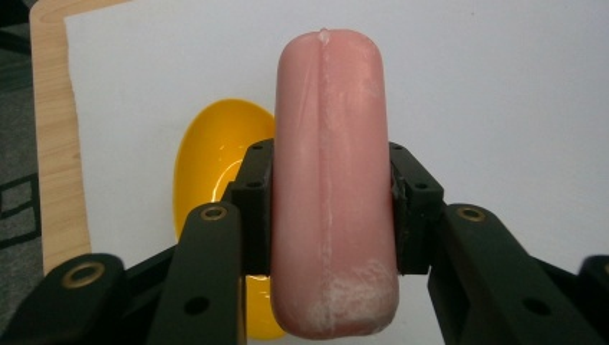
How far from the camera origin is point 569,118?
0.246 meters

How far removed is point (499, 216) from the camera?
0.705 feet

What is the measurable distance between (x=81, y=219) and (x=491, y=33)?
364 millimetres

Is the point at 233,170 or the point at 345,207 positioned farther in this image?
the point at 233,170

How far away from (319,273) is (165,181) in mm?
183

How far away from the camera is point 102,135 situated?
0.745ft

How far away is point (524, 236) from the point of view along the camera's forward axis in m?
0.210

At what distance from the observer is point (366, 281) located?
0.063m

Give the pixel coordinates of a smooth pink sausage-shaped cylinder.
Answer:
(331, 178)

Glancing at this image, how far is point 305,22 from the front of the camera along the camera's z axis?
10.93 inches

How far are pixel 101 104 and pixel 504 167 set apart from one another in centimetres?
30.8

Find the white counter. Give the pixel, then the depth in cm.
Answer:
(503, 86), 25.7 cm

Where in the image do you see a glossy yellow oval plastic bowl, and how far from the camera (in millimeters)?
(208, 166), 185 millimeters

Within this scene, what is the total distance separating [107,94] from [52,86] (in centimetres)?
5.1

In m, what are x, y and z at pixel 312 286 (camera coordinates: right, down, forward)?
(0.002, 0.023, 0.063)

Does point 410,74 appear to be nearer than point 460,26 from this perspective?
Yes

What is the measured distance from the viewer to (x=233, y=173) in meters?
0.193

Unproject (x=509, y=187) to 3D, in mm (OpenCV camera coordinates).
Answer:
(147, 11, 223)

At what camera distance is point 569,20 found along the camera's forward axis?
0.286m

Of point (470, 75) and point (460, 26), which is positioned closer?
point (470, 75)
